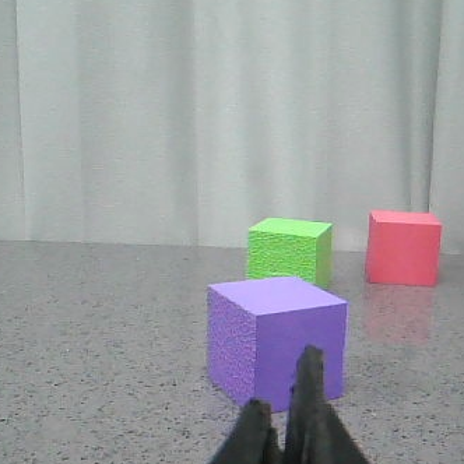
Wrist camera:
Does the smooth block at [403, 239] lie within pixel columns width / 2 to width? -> Yes
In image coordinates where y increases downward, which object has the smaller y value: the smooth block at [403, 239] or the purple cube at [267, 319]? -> The smooth block
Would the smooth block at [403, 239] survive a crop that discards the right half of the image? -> No
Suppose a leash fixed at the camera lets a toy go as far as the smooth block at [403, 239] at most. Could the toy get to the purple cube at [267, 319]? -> Yes
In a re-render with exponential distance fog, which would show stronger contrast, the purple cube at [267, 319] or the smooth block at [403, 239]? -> The purple cube
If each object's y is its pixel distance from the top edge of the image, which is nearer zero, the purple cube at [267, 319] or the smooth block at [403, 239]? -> The smooth block
